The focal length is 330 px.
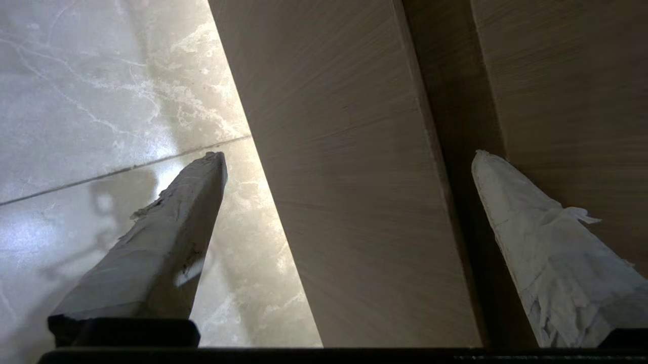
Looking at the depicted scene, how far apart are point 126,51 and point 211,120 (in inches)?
5.90

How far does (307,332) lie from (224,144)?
36.2cm

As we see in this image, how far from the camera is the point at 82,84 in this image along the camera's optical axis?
17.36 inches

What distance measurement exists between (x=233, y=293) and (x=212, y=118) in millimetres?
286

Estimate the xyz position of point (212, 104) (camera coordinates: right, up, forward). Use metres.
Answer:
(-0.185, 0.130, 0.532)

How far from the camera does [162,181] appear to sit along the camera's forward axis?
1.631 feet

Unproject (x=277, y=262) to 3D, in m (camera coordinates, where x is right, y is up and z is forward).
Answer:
(-0.084, -0.136, 0.560)

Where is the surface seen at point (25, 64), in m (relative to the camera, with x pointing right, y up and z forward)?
(-0.380, 0.151, 0.408)

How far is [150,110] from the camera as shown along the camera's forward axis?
486mm

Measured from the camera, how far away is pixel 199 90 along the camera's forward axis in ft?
1.71

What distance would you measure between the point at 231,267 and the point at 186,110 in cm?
25.9

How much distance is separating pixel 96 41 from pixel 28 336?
0.39 meters

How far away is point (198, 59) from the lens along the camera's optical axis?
521 mm

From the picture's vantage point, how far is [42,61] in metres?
0.42

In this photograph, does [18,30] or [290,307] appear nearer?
[18,30]

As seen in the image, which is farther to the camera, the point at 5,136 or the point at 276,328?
the point at 276,328

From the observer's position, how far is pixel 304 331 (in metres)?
0.58

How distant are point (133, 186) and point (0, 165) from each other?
143 millimetres

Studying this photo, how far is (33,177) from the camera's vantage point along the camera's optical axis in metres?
0.41

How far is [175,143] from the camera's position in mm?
504
